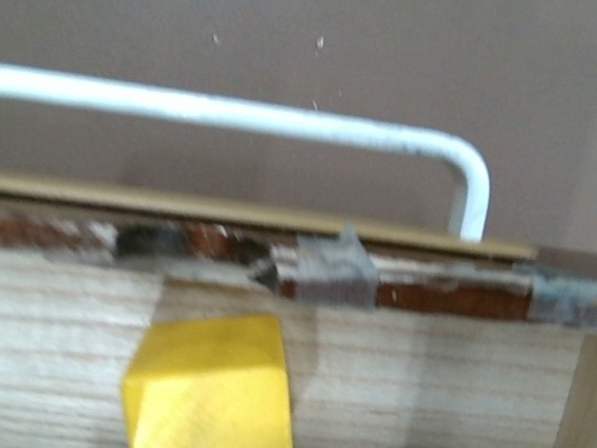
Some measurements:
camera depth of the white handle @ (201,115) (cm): 16
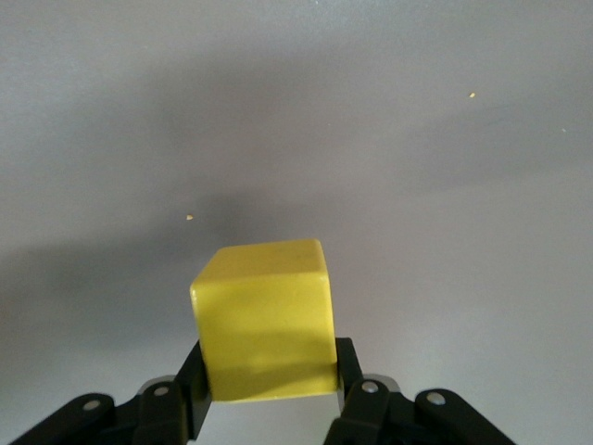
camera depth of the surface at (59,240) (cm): 33
